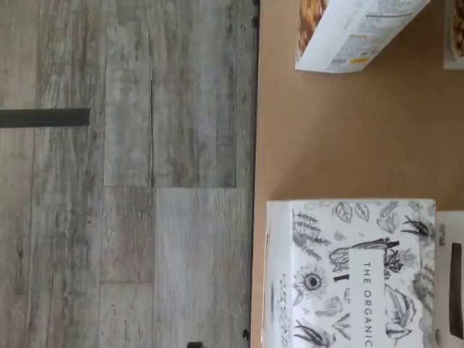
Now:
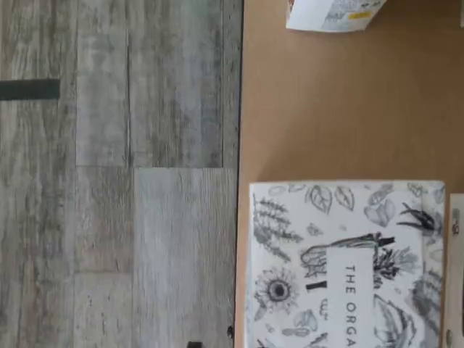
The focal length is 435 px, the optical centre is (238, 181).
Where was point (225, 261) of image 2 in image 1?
[238, 272]
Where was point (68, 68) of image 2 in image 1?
[97, 99]
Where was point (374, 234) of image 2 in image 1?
[384, 239]
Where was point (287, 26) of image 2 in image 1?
[296, 67]
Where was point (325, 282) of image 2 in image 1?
[348, 275]
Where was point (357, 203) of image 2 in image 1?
[371, 215]
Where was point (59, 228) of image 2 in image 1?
[87, 243]
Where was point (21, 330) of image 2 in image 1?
[49, 337]
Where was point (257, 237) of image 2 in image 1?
[295, 242]
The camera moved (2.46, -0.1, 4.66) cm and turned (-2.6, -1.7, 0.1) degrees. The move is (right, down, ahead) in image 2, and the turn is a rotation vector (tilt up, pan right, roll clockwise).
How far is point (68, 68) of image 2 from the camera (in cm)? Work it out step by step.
Match in image 1: (97, 99)
Lens distortion: small
Corrected for the turn = (97, 99) rotated by (2.6, 1.7, -0.1) degrees = (110, 79)
Parallax in x = 110 − 68 = 42 px
Pixels from centre = 110 − 238 = -128 px
Depth = (focal length × move right − pixels from centre × move ahead) / parallax = (435 × 2.46 − (-128) × 4.66) / 42 = (1070.1 − (-596.48)) / 42 = 1666.58 / 42 = 39.7 cm
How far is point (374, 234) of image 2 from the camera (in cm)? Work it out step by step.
Match in image 1: (384, 239)
Lens distortion: small
Corrected for the turn = (384, 239) rotated by (2.6, 1.7, -0.1) degrees = (398, 219)
Parallax in x = 398 − 374 = 24 px
Pixels from centre = 398 − 238 = 160 px
Depth = (focal length × move right − pixels from centre × move ahead) / parallax = (435 × 2.46 − 160 × 4.66) / 24 = (1070.1 − 745.6) / 24 = 324.5 / 24 = 13.5 cm
